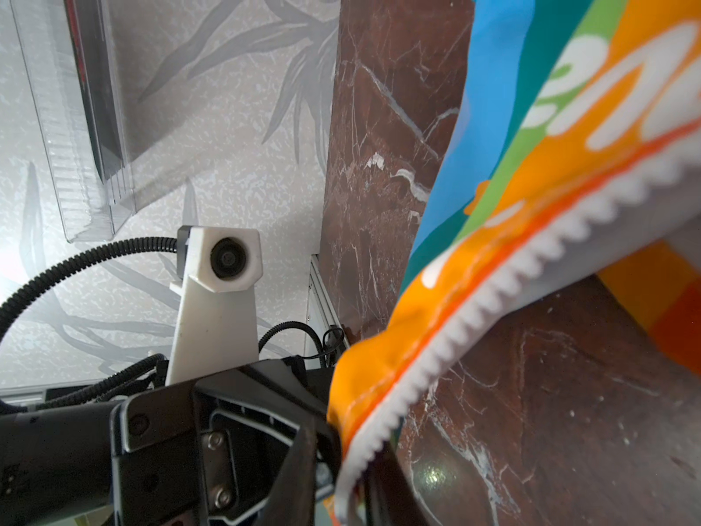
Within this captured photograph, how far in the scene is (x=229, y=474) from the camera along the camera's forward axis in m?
0.123

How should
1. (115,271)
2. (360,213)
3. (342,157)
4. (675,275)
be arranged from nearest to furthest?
(675,275)
(360,213)
(342,157)
(115,271)

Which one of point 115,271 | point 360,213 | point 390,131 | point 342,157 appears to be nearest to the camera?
point 390,131

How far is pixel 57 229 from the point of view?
1.642ft

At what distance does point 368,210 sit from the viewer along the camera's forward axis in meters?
0.348

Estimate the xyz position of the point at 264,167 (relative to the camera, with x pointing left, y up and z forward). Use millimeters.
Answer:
(166, 171, 560)

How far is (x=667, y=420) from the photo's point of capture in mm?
104

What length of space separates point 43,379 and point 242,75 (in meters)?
0.721

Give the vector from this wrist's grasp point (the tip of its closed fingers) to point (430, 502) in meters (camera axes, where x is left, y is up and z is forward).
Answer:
(-0.068, -0.126, 0.142)

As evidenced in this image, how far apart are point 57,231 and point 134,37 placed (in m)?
0.336

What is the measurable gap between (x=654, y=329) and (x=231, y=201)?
58.8 centimetres

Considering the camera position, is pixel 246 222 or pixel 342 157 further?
pixel 246 222

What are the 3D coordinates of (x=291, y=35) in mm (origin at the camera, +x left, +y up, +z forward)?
(100, 352, 488)

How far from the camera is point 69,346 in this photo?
58.9 centimetres

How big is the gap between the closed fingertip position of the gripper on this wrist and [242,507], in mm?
63

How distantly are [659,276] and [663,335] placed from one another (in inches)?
0.69

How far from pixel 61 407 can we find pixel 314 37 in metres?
0.561

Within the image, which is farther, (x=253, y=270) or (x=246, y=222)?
(x=246, y=222)

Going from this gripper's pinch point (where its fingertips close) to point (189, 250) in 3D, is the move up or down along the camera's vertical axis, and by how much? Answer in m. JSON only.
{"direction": "up", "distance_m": 0.057}

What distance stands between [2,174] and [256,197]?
0.390m

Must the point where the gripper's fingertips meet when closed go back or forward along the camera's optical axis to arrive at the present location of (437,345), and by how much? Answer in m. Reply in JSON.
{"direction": "back", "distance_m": 0.023}

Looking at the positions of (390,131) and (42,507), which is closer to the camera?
(42,507)

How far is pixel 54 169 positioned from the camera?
368mm

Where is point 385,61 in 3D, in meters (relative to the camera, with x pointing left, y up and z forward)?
(-0.034, 0.189, 0.299)

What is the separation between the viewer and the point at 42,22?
1.039 feet

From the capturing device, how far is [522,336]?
0.511ft

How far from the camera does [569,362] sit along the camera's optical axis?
0.133 m
